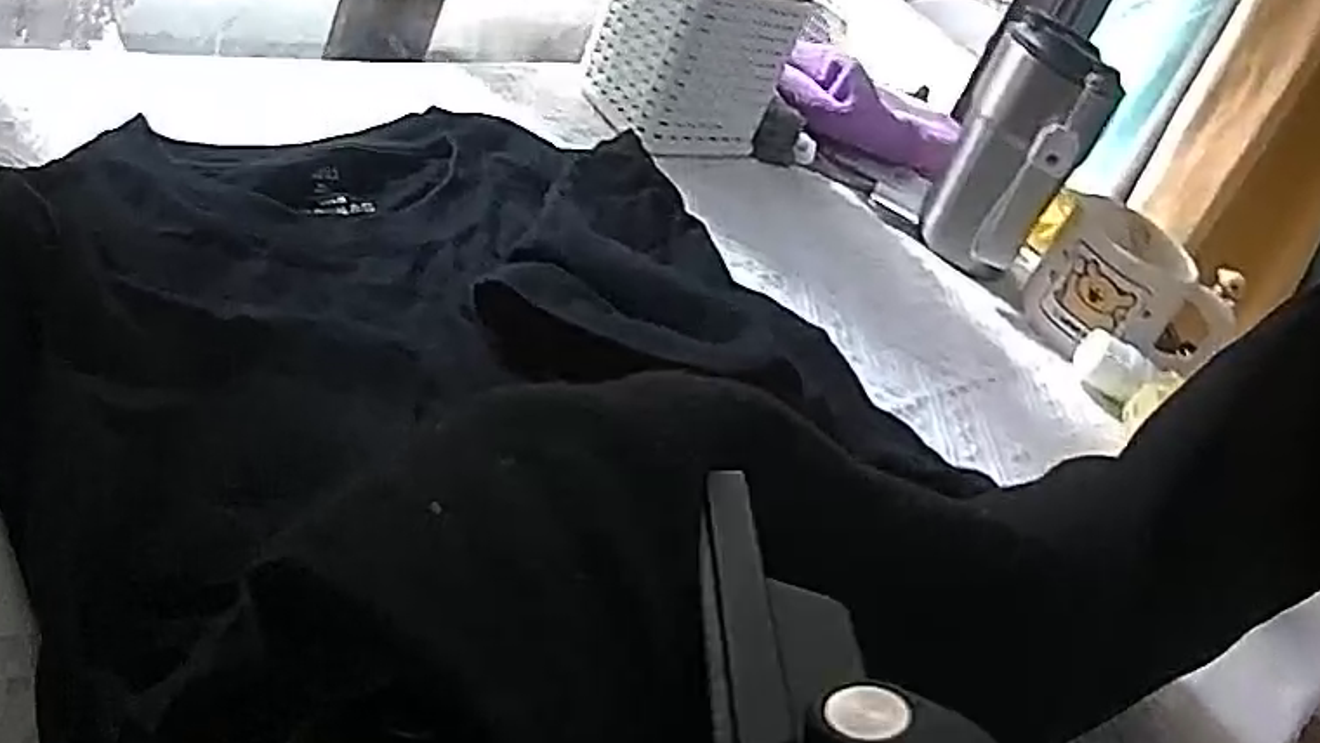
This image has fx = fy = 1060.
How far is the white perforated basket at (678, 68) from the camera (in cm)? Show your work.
Actual span ≈ 11.8 cm
Edges: (599, 17), (772, 94)
Span in the image = √((772 - 599)² + (94 - 17)²) = 189 px
Distance from the camera = focal length × actual span / span in the image = 1060 × 11.8 / 189 = 66.2 cm
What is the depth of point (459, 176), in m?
0.522
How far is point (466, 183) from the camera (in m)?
0.521
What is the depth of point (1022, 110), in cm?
61.7
